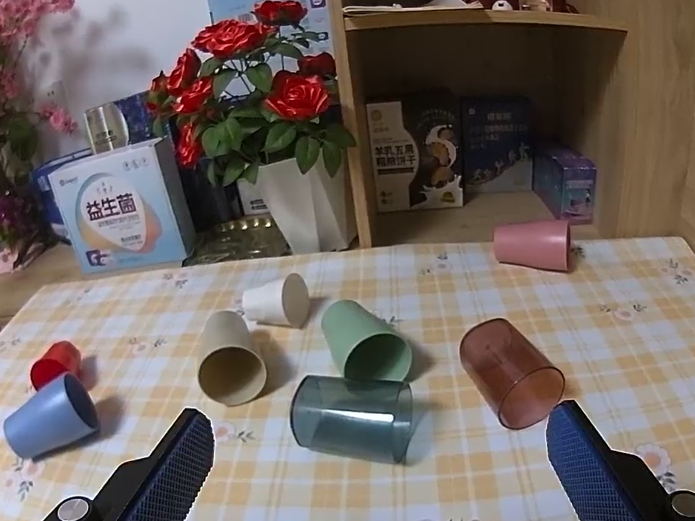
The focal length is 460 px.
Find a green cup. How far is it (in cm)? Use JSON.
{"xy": [352, 345], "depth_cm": 41.7}
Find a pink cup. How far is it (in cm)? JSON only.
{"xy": [537, 245], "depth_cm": 59.8}
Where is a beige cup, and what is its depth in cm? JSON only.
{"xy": [233, 375], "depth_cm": 47.5}
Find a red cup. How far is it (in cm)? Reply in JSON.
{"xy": [64, 358], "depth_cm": 47.0}
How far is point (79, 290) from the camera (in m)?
0.728
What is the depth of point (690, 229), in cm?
62.5
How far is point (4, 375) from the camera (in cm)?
52.0
